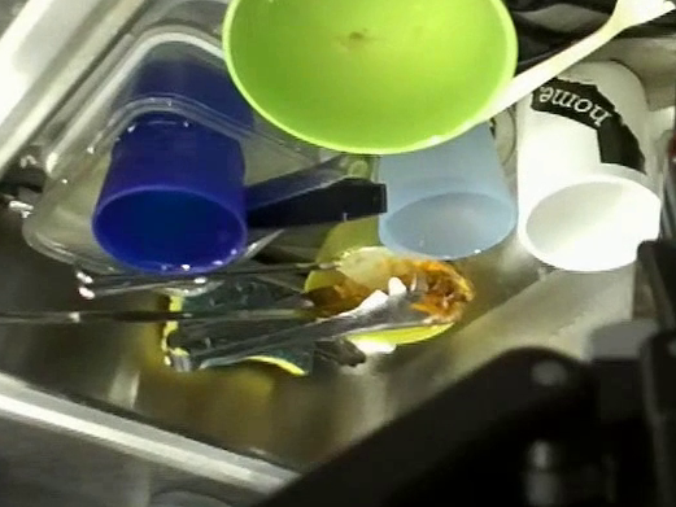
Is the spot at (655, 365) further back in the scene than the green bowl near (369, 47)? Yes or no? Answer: no
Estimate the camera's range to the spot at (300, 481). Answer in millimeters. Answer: 102
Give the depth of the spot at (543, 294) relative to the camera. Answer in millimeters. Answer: 685
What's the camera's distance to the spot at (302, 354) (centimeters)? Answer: 76.0
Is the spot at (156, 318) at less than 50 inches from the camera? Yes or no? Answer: yes
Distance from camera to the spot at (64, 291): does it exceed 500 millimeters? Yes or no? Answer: yes
